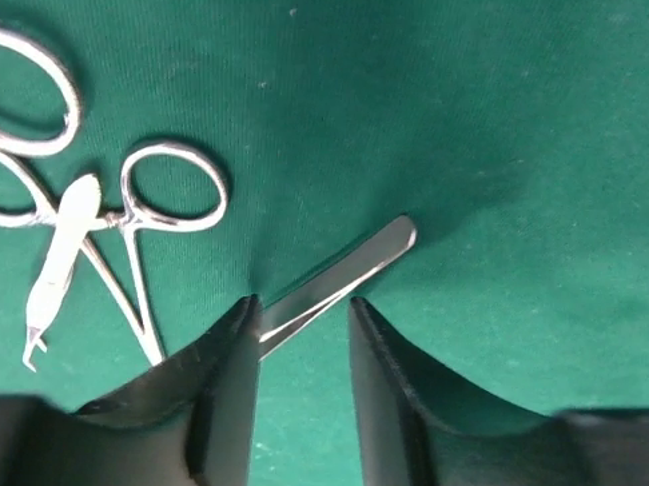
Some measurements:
camera to pixel (242, 409) distance pls
11.1 centimetres.
For pixel (550, 67) and pixel (271, 192), which is farther from the camera?
Pixel (271, 192).
Next: pixel (456, 314) or pixel (437, 465), which is closer to the camera?
Pixel (437, 465).
When you look at this picture and think about how far things are from the camera, which would you say is nearer, pixel (56, 327) or pixel (556, 171)?
Pixel (556, 171).
dist pixel (437, 465) to pixel (271, 192)?
7.8 centimetres.
